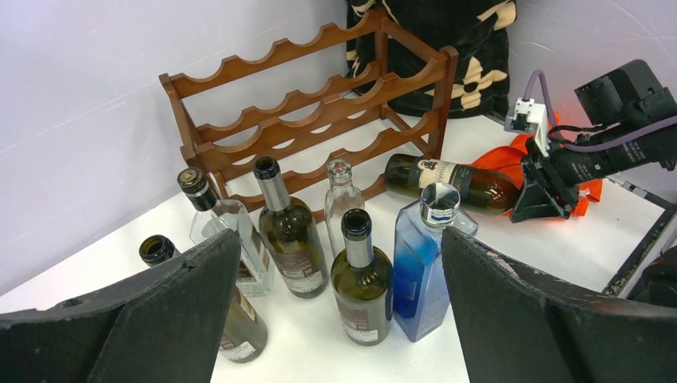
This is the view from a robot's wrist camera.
Would sliding the dark open-mouthed bottle seen at <489, 193> rightward in the image start closing the horizontal gap to the green wine bottle seen at <360, 266>? Answer: no
If this picture were projected onto a screen, which side would the dark open-mouthed bottle seen at <489, 193> be on for the audience in front: left or right? Answer: right
Judging sizes from this photo as if everything were the same distance away, would you overestimate or underestimate the size of the blue bottle seen at <433, 213> relative to the dark open-mouthed bottle seen at <489, 193>? Answer: overestimate
Suppose the dark open-mouthed bottle seen at <489, 193> and the green wine bottle seen at <360, 266> were shifted, keeping their distances from the camera, so it looked straight through both. Which would be at the back, the green wine bottle seen at <360, 266> or the dark open-mouthed bottle seen at <489, 193>? Answer: the dark open-mouthed bottle
